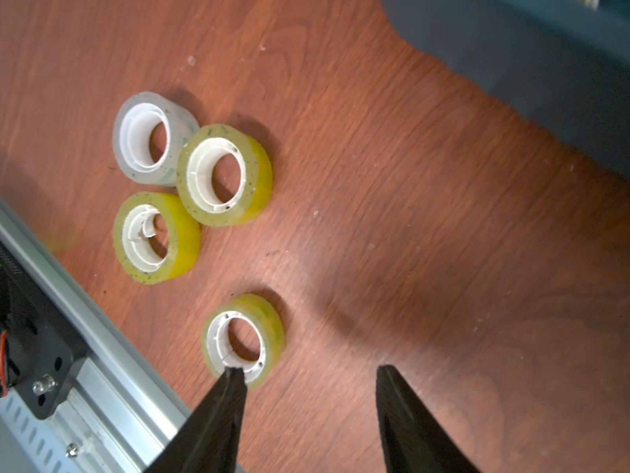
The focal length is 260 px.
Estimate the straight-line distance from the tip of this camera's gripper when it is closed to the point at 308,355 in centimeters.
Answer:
4.8

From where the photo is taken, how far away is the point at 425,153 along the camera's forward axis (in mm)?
120

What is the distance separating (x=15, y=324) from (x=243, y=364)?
7.44 inches

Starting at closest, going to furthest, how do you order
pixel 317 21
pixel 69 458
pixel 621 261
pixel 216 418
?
1. pixel 216 418
2. pixel 621 261
3. pixel 317 21
4. pixel 69 458

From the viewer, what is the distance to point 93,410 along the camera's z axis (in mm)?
194

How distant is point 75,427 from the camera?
195 millimetres

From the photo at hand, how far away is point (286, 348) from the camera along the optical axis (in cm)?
14.6

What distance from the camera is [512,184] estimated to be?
111 mm

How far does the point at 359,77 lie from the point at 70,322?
0.808ft

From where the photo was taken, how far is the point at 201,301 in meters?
0.161

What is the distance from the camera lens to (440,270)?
0.121m

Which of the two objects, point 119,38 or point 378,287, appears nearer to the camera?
point 378,287

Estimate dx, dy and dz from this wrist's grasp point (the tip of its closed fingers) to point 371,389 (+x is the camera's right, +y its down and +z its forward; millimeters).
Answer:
(27, 22, 38)

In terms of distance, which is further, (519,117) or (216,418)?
(519,117)

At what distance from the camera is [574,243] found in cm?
10.7

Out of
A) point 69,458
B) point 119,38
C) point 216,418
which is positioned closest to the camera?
point 216,418

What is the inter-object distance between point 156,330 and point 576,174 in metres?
0.233

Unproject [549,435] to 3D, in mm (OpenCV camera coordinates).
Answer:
(101, 79, 114)

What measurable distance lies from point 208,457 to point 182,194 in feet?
0.367

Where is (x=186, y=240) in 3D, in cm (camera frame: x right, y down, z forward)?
(-7.1, 0.2, 14.7)

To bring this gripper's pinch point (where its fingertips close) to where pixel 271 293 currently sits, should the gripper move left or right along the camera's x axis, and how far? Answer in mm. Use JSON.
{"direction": "left", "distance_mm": 25}

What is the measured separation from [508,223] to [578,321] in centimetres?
4.5

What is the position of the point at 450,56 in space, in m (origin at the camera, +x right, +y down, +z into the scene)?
(0.056, -0.069, 0.108)

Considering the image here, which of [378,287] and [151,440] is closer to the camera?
[378,287]

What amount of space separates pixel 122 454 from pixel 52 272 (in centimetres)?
13.2

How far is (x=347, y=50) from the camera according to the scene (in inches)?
5.00

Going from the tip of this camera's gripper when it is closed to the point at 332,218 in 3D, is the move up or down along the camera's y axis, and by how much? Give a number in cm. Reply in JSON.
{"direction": "up", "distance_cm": 5.8}
